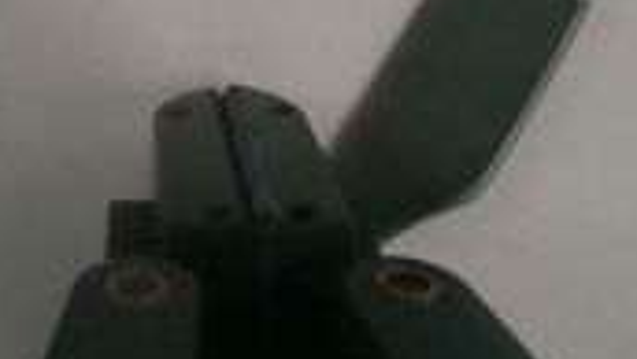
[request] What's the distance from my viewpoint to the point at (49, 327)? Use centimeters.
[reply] About 11 cm.
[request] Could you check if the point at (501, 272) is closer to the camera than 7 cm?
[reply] No.
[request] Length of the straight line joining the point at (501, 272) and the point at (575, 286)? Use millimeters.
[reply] About 10 mm.
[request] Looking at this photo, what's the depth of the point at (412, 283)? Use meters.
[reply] About 0.08 m.
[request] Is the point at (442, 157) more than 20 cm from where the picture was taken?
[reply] No.
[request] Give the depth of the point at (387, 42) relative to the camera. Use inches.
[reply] About 4 in.
